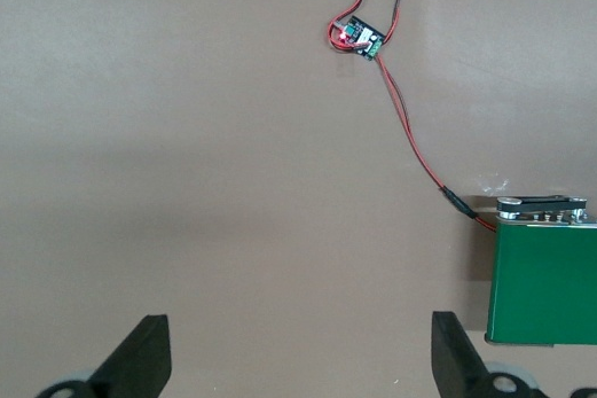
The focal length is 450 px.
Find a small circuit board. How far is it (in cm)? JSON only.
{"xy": [356, 32], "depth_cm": 54.2}
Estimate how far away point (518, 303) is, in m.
0.534
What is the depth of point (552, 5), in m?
0.554
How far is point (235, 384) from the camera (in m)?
0.611
